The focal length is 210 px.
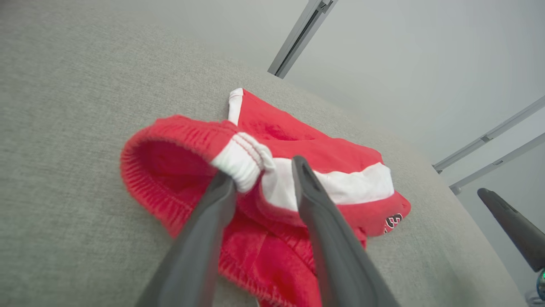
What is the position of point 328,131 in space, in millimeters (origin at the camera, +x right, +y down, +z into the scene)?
(84, -23, 309)

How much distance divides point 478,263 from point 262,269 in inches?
15.84

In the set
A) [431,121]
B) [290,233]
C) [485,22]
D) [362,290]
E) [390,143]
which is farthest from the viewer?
[431,121]

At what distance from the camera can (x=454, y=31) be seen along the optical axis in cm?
62.1

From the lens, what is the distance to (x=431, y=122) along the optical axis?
88.8 centimetres

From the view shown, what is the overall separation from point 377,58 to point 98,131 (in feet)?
2.493

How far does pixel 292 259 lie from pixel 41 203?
148 mm

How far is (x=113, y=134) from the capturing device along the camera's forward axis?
144 millimetres

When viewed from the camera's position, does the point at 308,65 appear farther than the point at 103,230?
Yes

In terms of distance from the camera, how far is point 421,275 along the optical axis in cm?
22.2

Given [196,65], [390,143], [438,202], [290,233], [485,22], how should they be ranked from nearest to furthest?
[290,233]
[196,65]
[438,202]
[390,143]
[485,22]

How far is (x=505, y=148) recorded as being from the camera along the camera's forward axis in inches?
35.30

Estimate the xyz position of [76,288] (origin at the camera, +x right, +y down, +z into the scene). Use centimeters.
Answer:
(-9.1, 6.5, 9.1)

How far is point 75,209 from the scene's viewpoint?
108mm

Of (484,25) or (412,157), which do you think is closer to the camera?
(412,157)

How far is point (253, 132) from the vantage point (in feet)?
0.663

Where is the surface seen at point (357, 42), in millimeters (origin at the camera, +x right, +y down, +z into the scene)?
(264, -321, 634)

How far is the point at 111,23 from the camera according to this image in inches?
8.88

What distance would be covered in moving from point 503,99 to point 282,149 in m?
1.143

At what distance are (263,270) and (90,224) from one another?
4.04 inches

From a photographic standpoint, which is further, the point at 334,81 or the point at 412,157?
the point at 334,81

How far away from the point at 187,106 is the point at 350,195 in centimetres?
16.5

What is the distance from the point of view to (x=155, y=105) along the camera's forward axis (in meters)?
0.178
